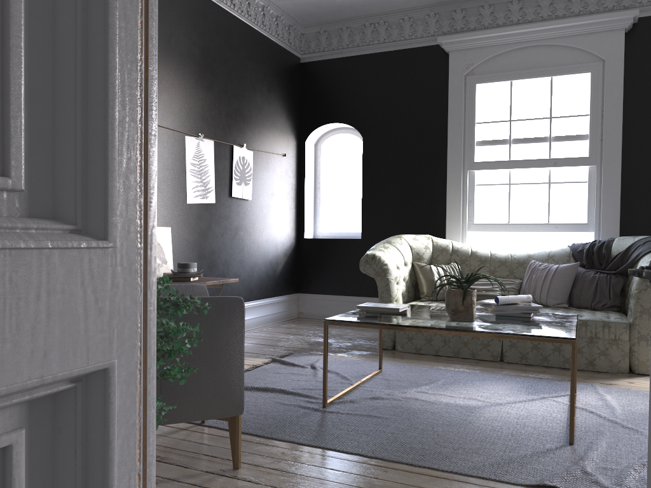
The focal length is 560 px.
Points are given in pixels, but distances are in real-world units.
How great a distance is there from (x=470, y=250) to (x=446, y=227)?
2.17 ft

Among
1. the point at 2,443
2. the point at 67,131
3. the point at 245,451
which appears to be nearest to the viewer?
the point at 2,443

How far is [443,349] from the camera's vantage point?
521 cm

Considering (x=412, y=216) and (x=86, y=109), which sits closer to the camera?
(x=86, y=109)

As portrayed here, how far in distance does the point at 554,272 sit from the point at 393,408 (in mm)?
2678

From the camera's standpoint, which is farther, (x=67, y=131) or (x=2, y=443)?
(x=67, y=131)

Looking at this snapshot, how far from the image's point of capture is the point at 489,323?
11.2 feet

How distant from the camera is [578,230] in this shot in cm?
620

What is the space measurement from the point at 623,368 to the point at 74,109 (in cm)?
488

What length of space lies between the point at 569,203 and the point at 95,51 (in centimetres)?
629

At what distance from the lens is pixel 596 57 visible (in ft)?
19.9

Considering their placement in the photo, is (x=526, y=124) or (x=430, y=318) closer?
(x=430, y=318)

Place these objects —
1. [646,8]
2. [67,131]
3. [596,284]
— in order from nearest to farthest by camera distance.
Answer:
[67,131], [596,284], [646,8]

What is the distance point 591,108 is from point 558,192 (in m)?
0.95

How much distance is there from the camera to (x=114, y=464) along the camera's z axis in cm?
77

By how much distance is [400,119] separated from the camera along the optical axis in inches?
279

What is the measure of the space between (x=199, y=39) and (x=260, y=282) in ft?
9.19

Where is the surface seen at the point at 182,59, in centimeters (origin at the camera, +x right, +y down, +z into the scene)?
(-138, -189, 542)

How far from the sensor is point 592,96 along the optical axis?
6.08 m

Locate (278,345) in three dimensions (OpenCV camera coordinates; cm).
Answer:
(-47, 90, 561)

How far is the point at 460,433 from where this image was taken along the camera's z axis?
311 centimetres

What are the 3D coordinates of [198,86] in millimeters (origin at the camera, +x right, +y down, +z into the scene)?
(-1279, -1692, 5654)

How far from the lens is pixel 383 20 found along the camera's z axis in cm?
706
